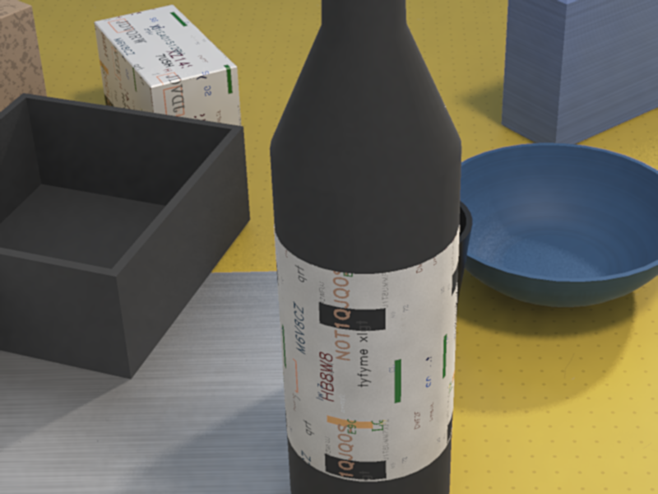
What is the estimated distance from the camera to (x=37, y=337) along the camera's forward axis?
0.688 metres

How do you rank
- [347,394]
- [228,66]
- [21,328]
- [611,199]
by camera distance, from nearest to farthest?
1. [347,394]
2. [21,328]
3. [611,199]
4. [228,66]

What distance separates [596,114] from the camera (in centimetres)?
88.0

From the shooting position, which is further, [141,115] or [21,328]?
[141,115]

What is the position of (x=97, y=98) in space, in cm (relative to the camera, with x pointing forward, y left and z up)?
(96.0, 17.4, 11.1)

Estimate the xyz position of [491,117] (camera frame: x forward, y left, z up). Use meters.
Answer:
(0.919, -0.117, 0.093)

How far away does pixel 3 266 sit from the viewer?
0.668 meters

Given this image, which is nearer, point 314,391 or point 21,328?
point 314,391

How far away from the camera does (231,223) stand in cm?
77.9

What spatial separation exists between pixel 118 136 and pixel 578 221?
0.291 meters

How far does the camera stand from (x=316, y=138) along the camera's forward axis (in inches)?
18.79

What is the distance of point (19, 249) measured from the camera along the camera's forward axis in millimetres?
783

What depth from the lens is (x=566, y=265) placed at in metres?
0.756

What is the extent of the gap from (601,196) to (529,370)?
0.155 m

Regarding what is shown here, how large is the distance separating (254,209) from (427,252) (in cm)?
33.7

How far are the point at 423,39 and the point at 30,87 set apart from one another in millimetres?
323

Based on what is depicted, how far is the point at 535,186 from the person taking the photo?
796 mm
